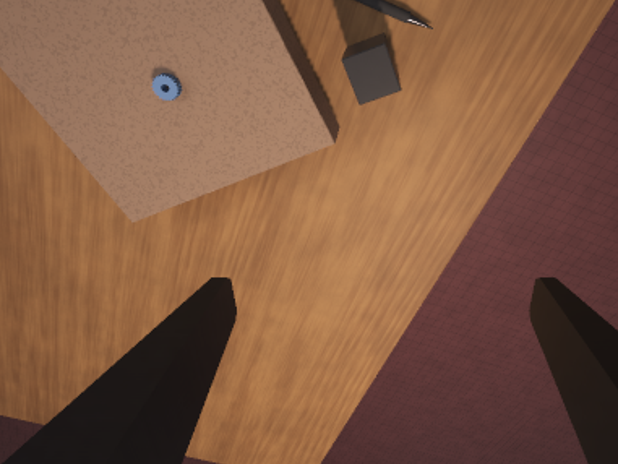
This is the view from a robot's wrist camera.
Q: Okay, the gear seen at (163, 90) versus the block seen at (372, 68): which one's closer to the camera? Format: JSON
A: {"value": "block"}
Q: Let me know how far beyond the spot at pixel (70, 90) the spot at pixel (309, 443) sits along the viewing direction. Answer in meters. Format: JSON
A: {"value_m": 0.378}
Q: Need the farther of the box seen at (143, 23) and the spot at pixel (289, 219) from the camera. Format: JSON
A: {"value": "spot at pixel (289, 219)"}
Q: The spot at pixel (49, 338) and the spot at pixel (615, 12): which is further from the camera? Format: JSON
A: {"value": "spot at pixel (615, 12)"}
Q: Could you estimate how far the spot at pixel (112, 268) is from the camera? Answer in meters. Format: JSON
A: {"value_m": 0.558}
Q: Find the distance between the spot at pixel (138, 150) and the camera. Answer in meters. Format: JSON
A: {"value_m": 0.393}
